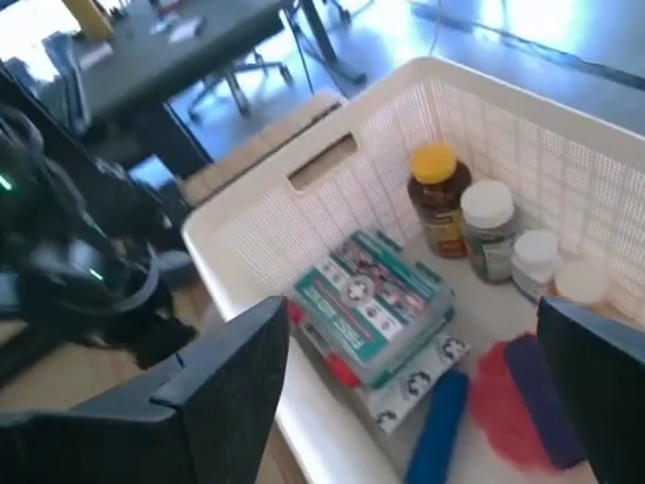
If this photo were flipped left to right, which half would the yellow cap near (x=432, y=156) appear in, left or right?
left
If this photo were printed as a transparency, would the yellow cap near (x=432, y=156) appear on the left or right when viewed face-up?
right
